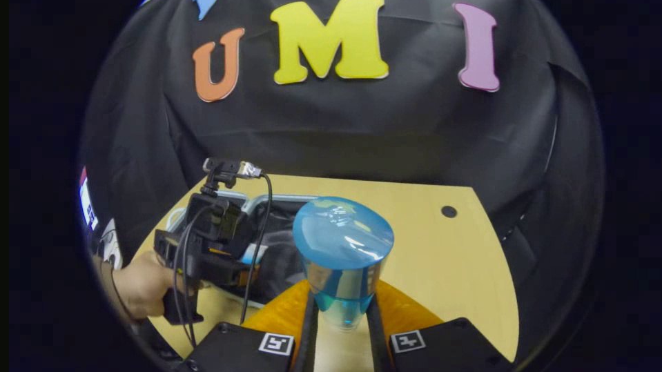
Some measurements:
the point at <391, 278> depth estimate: 42.6 centimeters
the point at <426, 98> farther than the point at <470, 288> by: 24.1 centimeters
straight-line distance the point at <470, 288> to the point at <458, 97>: 60.5 centimeters
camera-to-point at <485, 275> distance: 38.7 centimeters
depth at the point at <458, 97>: 57.7 centimeters
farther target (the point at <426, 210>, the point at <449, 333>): the point at <426, 210>
